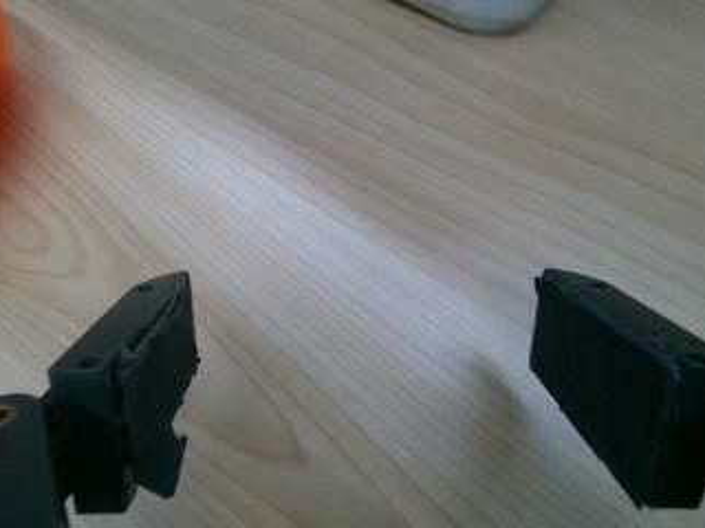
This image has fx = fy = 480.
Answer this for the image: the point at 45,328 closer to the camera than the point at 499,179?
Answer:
Yes.
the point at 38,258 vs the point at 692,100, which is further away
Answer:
The point at 692,100.
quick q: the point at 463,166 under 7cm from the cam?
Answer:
No.
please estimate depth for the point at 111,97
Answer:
Roughly 15cm.
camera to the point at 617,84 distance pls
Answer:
Roughly 16cm.
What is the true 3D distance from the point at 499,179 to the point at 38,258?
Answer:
Roughly 13cm.
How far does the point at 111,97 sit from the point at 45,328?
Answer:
Roughly 8cm.
